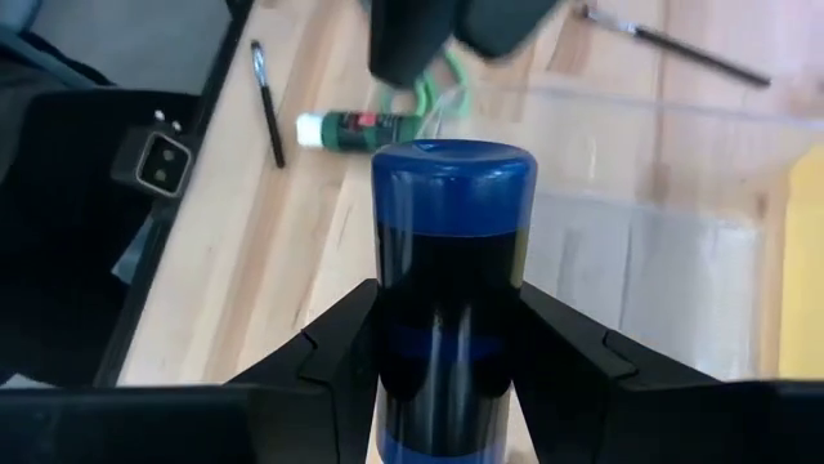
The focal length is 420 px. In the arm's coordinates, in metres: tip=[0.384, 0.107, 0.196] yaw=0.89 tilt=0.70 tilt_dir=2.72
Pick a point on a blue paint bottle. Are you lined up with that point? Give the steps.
Blue paint bottle: pixel (449, 259)
Where the gripper would land, going straight down: (451, 301)
Gap right in the picture ~ 0.005 m
Gap up in the picture ~ 0.002 m
Picture right, in the arm's axes = (cos(yaw), sin(yaw)) = (cos(0.89), sin(0.89)) = (0.629, 0.777)
Picture up, in the arm's axes = (-sin(yaw), cos(yaw)) = (-0.777, 0.629)
Move = gap right * picture right + gap up * picture up = 0.005 * (0.629, 0.777) + 0.002 * (-0.777, 0.629) = (0.002, 0.005) m
Goal = tip + move = (0.384, 0.107) + (0.002, 0.005) = (0.386, 0.112) m
Distance to move = sqrt(0.002**2 + 0.005**2) = 0.005 m
Lined up (within 0.02 m)? 0.005 < 0.02, so yes
